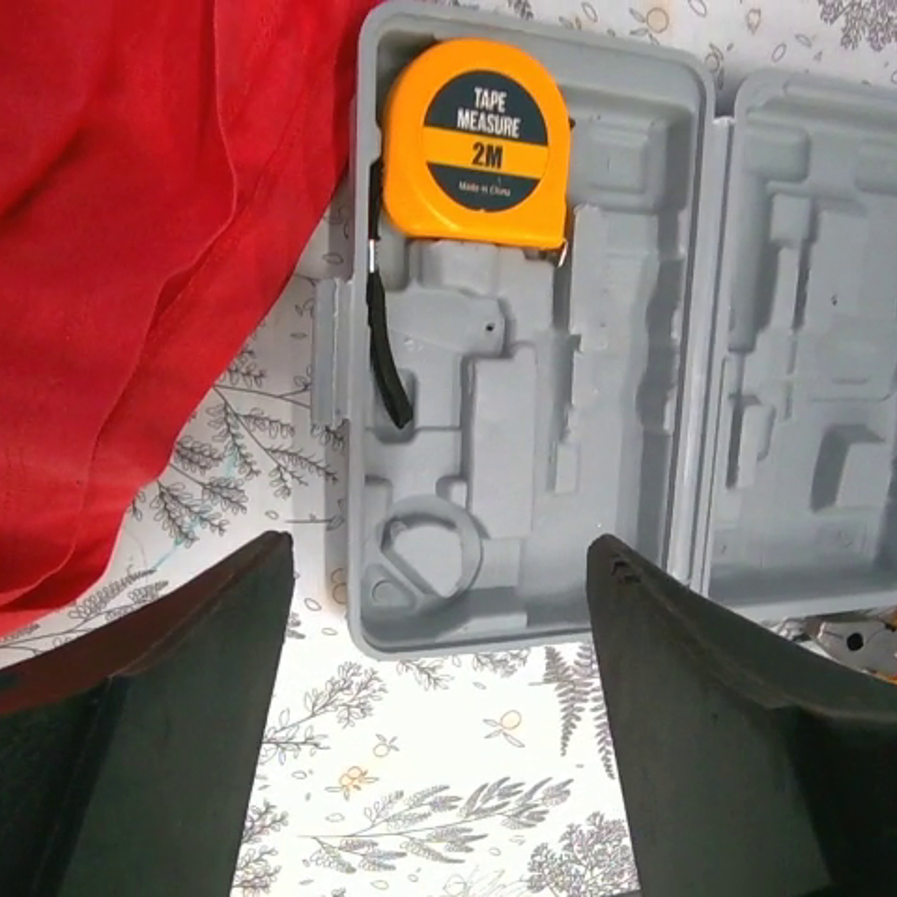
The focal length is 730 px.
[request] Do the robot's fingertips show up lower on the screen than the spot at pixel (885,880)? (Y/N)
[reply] N.
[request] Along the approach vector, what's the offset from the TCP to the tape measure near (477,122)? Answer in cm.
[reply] 13.2 centimeters.
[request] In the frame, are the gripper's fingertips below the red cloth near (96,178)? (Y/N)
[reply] Y.
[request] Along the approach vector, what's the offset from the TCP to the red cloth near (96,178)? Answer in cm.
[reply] 10.1 centimeters.
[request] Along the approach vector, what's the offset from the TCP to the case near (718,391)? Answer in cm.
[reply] 10.7 centimeters.
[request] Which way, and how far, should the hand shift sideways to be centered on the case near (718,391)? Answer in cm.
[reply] Right by 10.1 centimeters.
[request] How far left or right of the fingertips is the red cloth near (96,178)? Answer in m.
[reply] Left by 0.093 meters.
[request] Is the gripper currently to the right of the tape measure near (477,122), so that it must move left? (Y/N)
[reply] N.
